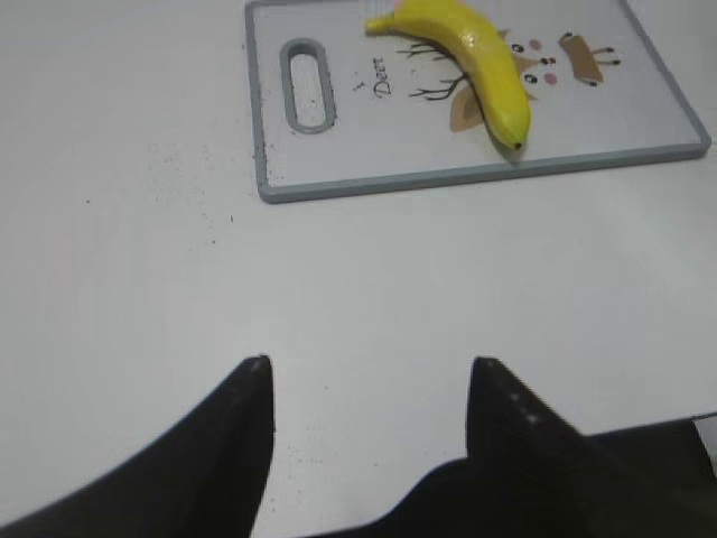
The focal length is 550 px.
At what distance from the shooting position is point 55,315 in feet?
1.195

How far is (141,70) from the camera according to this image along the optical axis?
1.568ft

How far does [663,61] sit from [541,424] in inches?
19.62

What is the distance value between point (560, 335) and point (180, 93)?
0.354m

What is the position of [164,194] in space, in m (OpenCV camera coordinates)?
(-0.147, -0.044, 0.413)

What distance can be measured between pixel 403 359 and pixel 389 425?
42 millimetres

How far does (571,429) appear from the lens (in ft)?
0.292

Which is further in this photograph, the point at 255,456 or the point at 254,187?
the point at 254,187

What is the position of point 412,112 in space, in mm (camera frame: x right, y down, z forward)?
(42, -115, 449)

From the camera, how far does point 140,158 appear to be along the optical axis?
430 millimetres

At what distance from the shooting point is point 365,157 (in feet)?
1.397

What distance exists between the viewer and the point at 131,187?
41.6cm

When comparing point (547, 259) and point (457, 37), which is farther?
point (457, 37)

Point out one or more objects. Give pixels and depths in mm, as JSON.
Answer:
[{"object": "banana", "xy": [476, 58], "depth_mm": 441}, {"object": "board", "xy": [370, 168], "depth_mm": 420}]

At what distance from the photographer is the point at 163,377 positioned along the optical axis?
0.344m

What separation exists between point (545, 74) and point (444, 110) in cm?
9.7

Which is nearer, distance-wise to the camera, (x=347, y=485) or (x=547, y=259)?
(x=347, y=485)

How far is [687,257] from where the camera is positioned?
0.387 m
